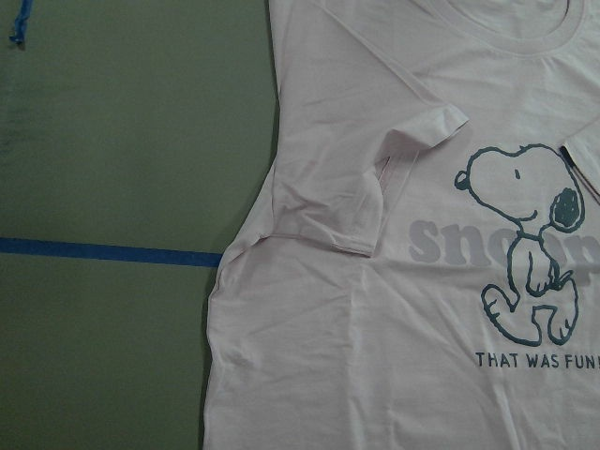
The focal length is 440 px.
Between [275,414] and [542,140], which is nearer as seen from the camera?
[275,414]

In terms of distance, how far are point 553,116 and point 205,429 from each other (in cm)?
38.7

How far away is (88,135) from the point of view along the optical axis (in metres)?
0.31

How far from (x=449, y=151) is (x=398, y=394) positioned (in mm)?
198

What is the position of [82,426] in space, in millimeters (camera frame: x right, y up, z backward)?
(-135, -123, -270)

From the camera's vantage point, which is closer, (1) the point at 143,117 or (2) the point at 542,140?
(1) the point at 143,117

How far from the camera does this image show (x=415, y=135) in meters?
0.36

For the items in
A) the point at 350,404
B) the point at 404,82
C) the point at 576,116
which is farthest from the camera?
the point at 576,116

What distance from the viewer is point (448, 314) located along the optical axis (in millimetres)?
331

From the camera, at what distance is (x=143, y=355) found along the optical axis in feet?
0.94

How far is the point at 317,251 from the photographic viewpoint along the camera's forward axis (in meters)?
0.32

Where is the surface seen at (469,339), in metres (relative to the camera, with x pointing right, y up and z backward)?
(0.127, -0.085, -0.329)

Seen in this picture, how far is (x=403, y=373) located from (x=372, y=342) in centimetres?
3.1

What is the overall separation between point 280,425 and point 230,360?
0.06 m

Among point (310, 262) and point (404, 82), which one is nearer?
point (310, 262)

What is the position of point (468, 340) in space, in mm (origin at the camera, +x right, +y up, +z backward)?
(126, -85, -328)

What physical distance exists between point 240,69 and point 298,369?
0.23m

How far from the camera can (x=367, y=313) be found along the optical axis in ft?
1.05

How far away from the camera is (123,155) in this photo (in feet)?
1.03

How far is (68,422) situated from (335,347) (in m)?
0.18

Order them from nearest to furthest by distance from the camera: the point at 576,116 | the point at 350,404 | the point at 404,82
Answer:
1. the point at 350,404
2. the point at 404,82
3. the point at 576,116

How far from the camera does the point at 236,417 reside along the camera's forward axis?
11.29 inches

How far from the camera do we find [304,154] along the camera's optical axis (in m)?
0.34
